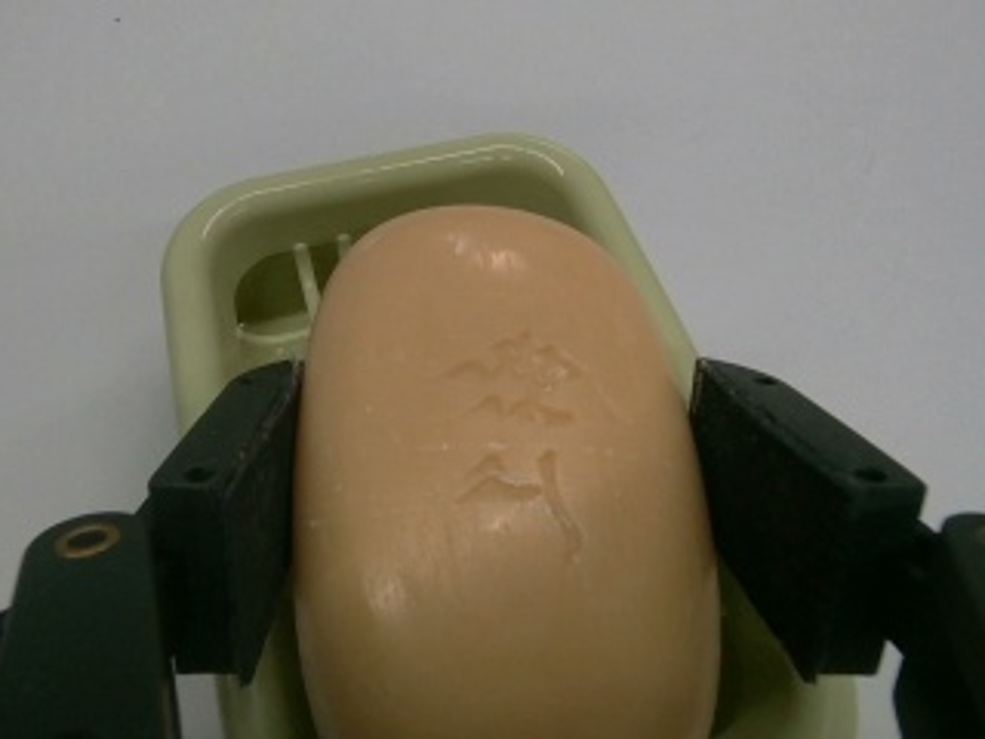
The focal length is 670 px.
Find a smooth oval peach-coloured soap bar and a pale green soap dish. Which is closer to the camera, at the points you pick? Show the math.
Smooth oval peach-coloured soap bar: pixel (506, 577), depth ~ 7.3 cm
Pale green soap dish: pixel (263, 238), depth ~ 12.9 cm
Depths: 7.3 < 12.9
Closer: smooth oval peach-coloured soap bar
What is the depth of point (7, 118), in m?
0.17
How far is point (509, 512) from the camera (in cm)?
7.5
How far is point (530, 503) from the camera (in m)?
0.08
